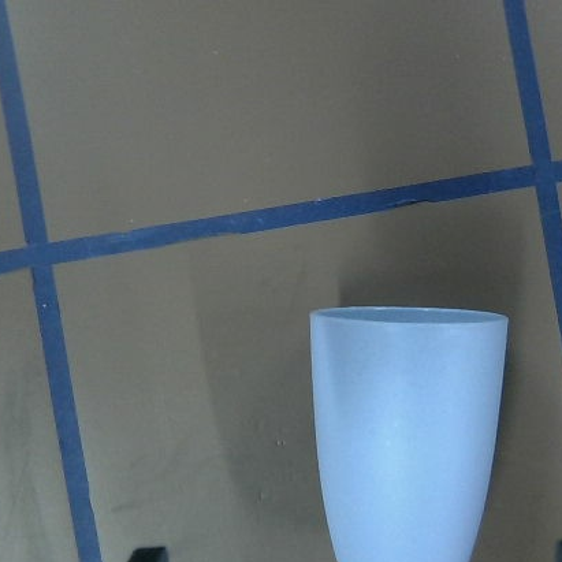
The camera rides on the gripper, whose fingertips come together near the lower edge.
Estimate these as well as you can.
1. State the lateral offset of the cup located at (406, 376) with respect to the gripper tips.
Right by 21 mm.
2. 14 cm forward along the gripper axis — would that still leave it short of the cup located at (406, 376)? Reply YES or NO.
NO.
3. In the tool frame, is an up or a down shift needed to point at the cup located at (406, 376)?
Up.
